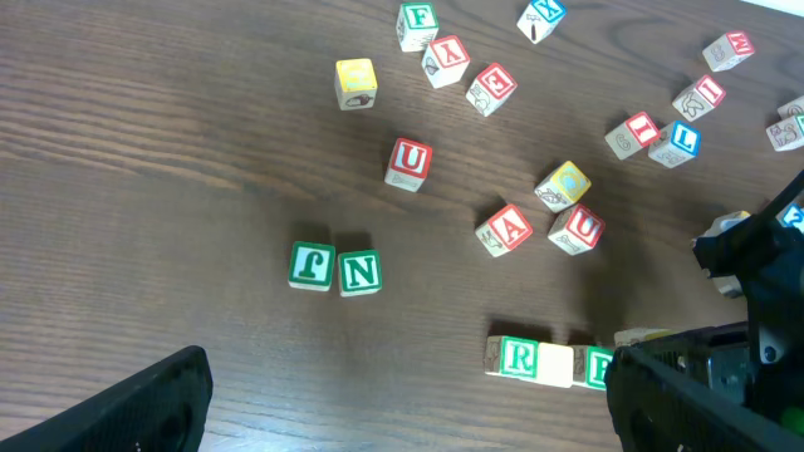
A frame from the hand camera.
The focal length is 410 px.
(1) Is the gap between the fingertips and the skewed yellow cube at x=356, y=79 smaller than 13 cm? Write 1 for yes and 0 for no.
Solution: 0
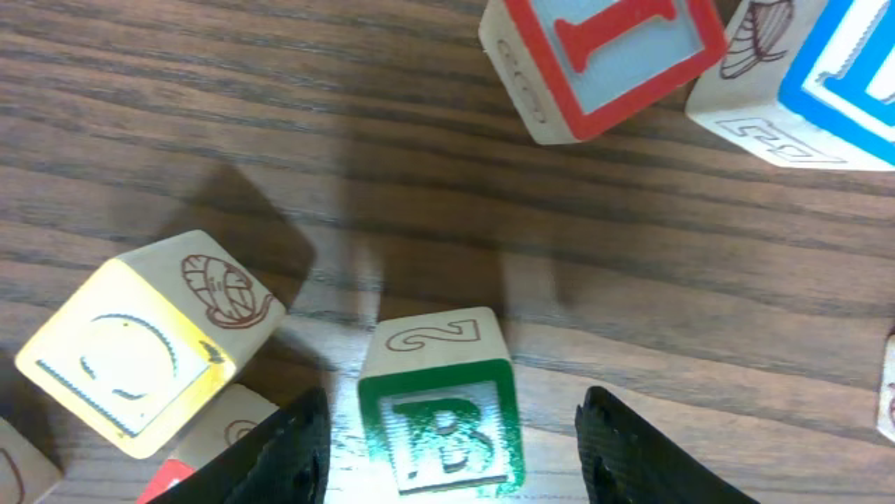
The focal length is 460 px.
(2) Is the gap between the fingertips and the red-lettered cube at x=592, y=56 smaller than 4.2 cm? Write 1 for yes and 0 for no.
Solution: 0
